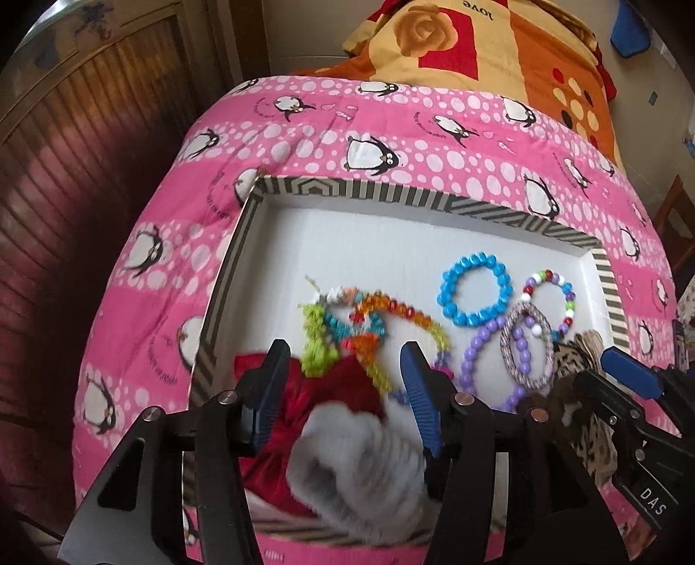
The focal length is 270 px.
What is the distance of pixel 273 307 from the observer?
0.176 meters

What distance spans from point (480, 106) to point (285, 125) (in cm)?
24.2

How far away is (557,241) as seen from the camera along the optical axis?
0.631 feet

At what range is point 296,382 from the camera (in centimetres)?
13.4

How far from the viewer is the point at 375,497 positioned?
91 millimetres

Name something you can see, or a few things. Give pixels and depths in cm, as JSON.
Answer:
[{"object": "red velvet scrunchie", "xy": [347, 383], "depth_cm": 13.8}, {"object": "grey fluffy scrunchie", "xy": [360, 470], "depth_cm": 9.2}]

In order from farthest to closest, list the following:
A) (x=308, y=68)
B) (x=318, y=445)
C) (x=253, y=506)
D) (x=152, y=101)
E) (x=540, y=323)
1. (x=308, y=68)
2. (x=152, y=101)
3. (x=540, y=323)
4. (x=253, y=506)
5. (x=318, y=445)

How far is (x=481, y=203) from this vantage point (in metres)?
0.178

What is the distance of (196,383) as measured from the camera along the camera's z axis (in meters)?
0.123

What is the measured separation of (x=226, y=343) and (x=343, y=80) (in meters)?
0.346

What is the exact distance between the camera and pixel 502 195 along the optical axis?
223 millimetres

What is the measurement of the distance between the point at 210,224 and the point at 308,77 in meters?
0.255

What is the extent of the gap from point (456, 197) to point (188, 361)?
224mm

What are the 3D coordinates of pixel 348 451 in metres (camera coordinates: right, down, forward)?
(0.002, 0.067, 0.092)

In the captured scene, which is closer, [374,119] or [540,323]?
[540,323]

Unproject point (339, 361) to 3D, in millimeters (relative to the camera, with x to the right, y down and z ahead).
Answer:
(-2, 42, 144)

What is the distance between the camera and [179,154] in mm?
245

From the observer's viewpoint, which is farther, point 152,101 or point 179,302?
point 152,101
